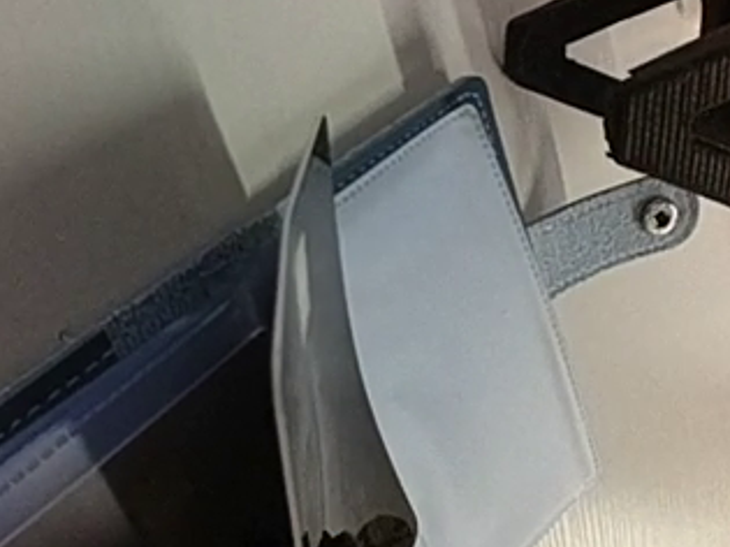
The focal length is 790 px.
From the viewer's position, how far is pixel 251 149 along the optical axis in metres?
0.119

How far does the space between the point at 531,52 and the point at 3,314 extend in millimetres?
138

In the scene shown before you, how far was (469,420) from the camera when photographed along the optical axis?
0.152m

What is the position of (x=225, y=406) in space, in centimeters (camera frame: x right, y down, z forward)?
(-2.0, 1.9, 11.2)

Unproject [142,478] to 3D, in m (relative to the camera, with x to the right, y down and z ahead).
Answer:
(-0.029, 0.028, 0.101)

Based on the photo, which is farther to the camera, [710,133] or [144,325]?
[710,133]

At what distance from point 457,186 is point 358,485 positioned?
0.060m

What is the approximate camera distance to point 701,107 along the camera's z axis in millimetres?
135

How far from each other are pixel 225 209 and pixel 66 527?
2.02 inches

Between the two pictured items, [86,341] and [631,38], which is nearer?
[86,341]

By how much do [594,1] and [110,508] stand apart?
153 millimetres

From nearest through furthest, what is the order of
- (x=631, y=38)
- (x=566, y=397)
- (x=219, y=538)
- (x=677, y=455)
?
(x=219, y=538) → (x=566, y=397) → (x=631, y=38) → (x=677, y=455)

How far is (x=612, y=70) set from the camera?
0.800ft

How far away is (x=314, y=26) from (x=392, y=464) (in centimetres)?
7.7

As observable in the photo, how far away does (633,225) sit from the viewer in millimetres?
182

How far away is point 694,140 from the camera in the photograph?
13.9 centimetres

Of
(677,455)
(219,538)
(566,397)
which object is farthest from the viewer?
(677,455)

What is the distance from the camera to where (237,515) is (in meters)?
0.114

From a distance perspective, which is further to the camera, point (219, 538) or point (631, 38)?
point (631, 38)

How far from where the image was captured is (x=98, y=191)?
0.098 metres

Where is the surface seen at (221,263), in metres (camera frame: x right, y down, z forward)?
(-0.021, -0.001, 0.112)

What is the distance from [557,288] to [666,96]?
64 mm

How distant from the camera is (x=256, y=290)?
11.7 cm
